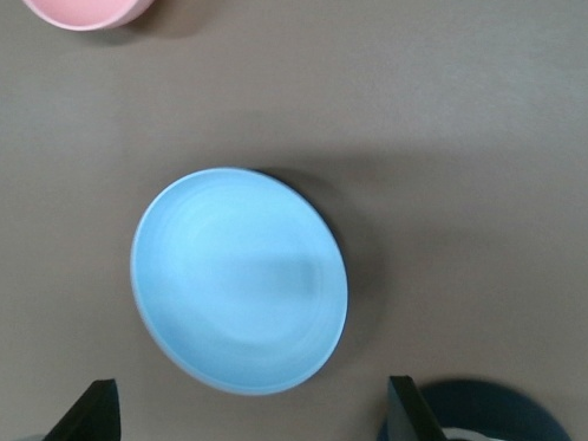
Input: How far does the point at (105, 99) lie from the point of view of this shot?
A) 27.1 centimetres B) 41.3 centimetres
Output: B
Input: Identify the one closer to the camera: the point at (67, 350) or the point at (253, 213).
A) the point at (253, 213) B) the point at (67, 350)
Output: A
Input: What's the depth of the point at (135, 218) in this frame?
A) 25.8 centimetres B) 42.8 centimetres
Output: B
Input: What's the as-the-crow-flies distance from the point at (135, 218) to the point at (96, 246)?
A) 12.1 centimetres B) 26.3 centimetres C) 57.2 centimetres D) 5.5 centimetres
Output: D
